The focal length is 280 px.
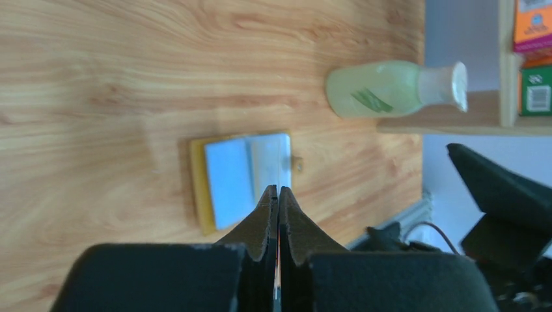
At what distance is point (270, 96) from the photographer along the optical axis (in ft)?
1.217

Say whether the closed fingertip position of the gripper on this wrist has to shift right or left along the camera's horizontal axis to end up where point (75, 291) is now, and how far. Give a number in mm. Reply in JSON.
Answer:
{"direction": "left", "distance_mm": 21}

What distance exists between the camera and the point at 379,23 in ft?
1.768

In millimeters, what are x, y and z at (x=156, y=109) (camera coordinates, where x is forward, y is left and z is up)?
(276, 122, 49)

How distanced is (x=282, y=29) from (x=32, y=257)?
0.356 m

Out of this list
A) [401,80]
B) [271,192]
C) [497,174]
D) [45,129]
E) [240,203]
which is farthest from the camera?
[401,80]

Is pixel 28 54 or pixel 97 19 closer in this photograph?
pixel 28 54

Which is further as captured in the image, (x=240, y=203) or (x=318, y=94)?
(x=318, y=94)

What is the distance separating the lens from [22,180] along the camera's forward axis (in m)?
0.213

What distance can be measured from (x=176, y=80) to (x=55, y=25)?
0.332 feet

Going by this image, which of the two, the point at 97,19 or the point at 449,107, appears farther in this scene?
the point at 449,107

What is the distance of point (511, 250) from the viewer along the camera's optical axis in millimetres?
206

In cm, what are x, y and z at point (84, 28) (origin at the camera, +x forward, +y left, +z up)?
(23.2, 16.4, 10.8)

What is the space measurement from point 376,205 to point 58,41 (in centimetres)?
55.8

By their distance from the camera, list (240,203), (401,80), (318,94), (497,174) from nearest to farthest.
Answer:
(497,174)
(240,203)
(401,80)
(318,94)

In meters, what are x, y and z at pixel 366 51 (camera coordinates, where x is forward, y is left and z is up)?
(0.514, -0.156, 0.198)

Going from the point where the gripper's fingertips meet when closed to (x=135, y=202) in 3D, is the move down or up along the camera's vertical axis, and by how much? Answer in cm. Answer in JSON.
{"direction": "down", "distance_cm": 2.5}

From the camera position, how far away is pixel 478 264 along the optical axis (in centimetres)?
22.1

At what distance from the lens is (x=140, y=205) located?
27.3 centimetres

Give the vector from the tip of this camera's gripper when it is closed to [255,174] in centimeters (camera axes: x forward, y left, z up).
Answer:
(19.9, 3.0, -0.2)

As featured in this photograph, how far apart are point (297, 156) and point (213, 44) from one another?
18.7 cm

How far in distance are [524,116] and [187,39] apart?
48.0 centimetres

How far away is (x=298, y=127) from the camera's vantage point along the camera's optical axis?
41.1cm

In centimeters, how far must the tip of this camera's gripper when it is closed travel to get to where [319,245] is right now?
7.3

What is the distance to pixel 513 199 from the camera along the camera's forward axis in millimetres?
203

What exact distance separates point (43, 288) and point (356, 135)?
0.463 m

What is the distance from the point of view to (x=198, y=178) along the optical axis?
299 millimetres
